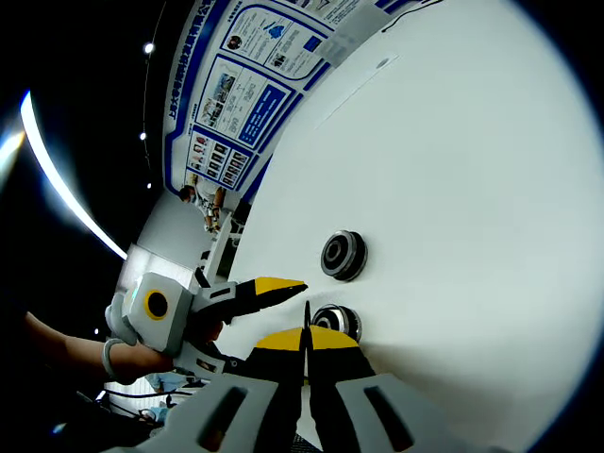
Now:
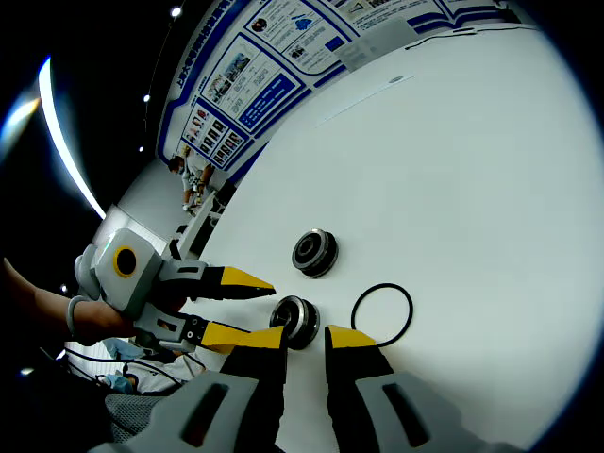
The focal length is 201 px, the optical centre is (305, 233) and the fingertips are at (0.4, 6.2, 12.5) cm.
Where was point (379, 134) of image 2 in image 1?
[381, 120]
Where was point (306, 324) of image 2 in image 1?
[348, 331]
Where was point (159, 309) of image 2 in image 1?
[197, 348]
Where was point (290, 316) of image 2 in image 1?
[329, 326]
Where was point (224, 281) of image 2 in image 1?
[258, 291]
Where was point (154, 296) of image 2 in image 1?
[190, 330]
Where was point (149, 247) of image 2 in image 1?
[177, 286]
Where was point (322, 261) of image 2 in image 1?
[353, 264]
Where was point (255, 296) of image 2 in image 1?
[289, 297]
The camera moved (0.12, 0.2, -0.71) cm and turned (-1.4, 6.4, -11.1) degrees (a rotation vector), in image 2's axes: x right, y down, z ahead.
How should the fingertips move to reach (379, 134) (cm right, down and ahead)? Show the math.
In image 1: (381, 120)
Lens distortion: too large to triangulate
Depth by eye ≈ 23.4 cm
Right of the camera ≈ 10.0 cm
Down from the camera ≈ -13.3 cm
Offset = (right, down, depth) - fingertips = (10.0, -13.3, 23.4) - (0.4, 6.2, 12.5) = (9.6, -19.5, 10.9) cm
Between the fingers? no
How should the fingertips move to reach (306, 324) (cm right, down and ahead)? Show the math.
In image 1: (348, 331)
Lens distortion: small
With the camera's turn undone = (348, 331) rotated by (1.4, -6.4, 11.1) degrees = (306, 328)
Parallax in y = 328 - 324 = 4 px, too small to triangulate
Depth by eye ≈ 13.4 cm
Right of the camera ≈ 0.1 cm
Down from the camera ≈ 6.6 cm
Offset = (right, down, depth) - fingertips = (0.1, 6.6, 13.4) - (0.4, 6.2, 12.5) = (-0.3, 0.4, 0.9) cm
Between the fingers? maybe
